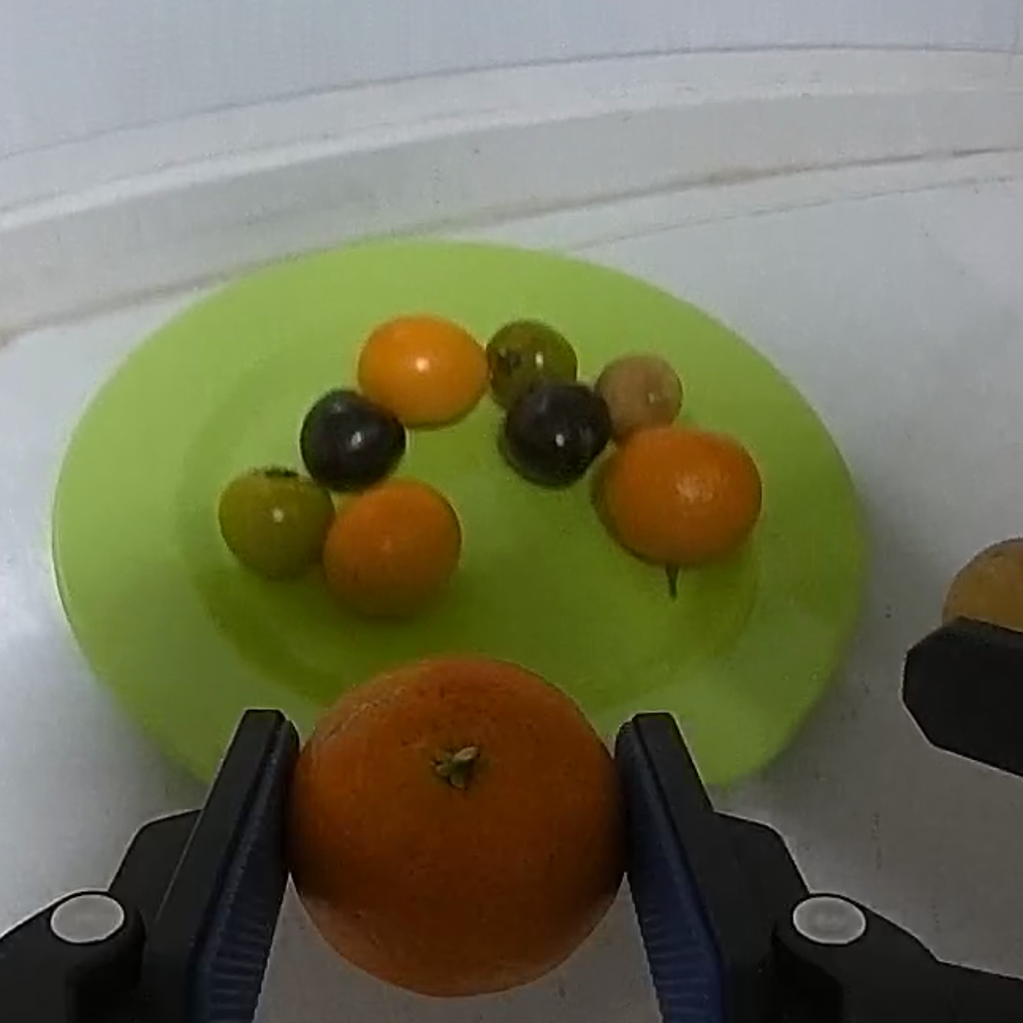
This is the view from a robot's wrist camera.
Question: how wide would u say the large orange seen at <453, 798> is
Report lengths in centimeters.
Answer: 3.6 cm.

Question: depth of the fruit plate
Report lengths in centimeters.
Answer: 22.2 cm.

